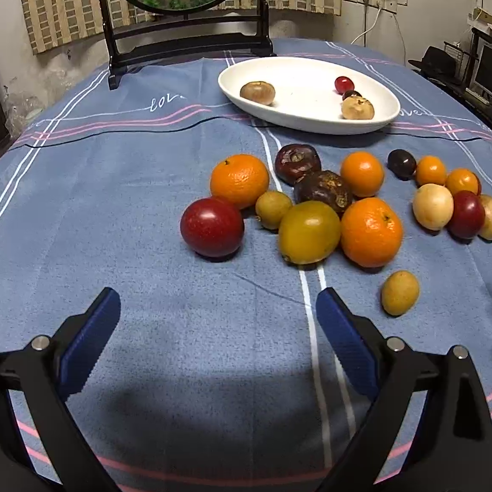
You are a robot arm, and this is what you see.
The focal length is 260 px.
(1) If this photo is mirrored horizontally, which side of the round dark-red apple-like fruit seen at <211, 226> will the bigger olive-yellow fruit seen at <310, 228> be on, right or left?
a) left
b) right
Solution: a
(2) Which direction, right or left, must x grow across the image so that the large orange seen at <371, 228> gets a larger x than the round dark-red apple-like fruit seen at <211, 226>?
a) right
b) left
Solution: a
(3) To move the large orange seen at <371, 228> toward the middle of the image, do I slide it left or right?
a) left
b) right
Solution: a
